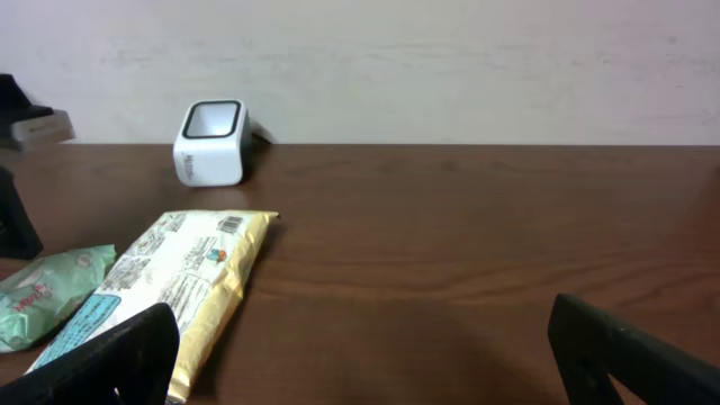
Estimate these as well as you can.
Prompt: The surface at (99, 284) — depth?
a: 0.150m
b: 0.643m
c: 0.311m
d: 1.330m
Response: c

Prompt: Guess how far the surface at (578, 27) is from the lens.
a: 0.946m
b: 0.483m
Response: b

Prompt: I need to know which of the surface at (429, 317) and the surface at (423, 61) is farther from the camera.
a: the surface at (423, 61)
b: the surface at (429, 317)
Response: a

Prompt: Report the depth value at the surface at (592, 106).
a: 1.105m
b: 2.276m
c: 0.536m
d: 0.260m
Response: c

